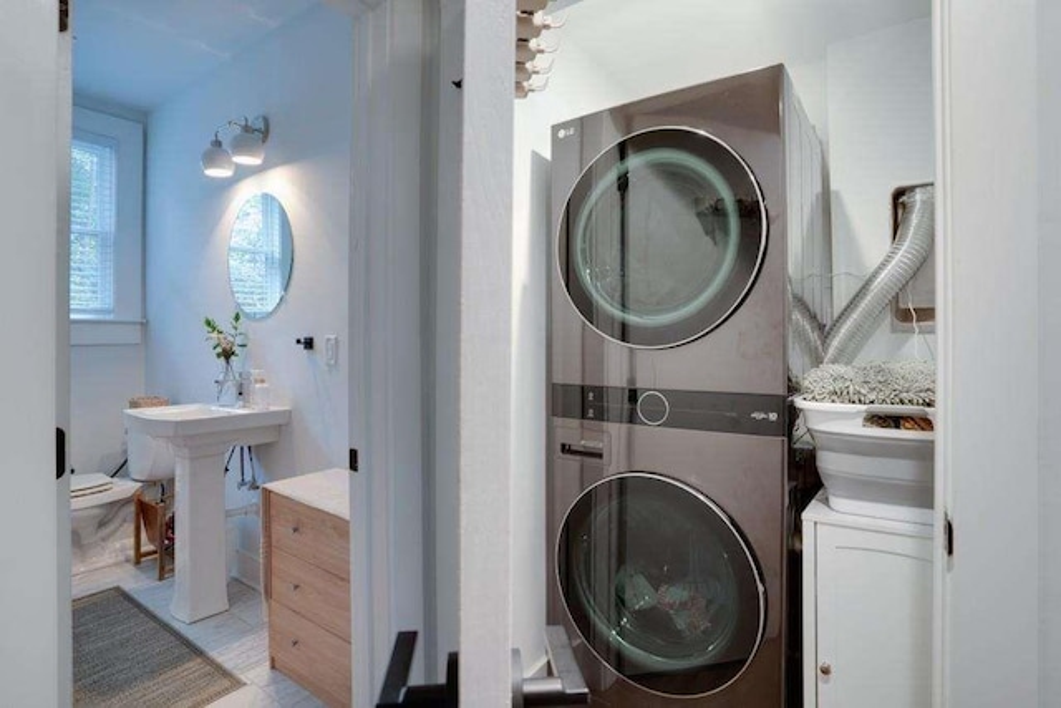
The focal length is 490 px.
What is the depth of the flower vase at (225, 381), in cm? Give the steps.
Opposite edges: (225, 362), (228, 406)
Actual size ~ 24.2 cm
Size in the image = sqrt((228 - 225)**2 + (406 - 362)**2) = 44 px
Depth = focal length * actual size / size in the image = 490 * 24.2 / 44 = 269.5 cm
